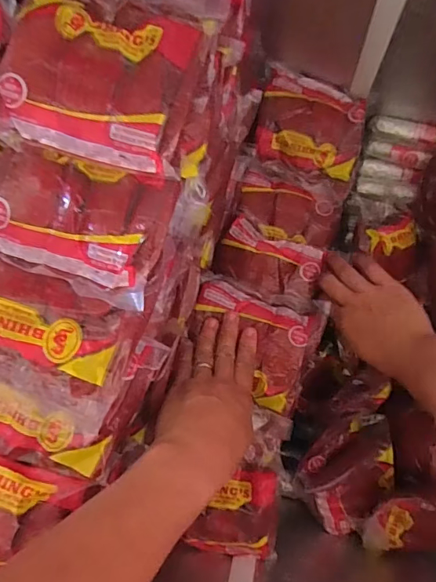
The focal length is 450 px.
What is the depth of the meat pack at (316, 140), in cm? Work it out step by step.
Opposite edges: (258, 110), (360, 151)
Physical size ≈ 12.5 cm
Size in the image = √((360 − 258)² + (151 − 110)²) = 110 px
Distance from the camera = focal length × physical size ÷ size in the image = 450 × 12.5 ÷ 110 = 51.1 cm
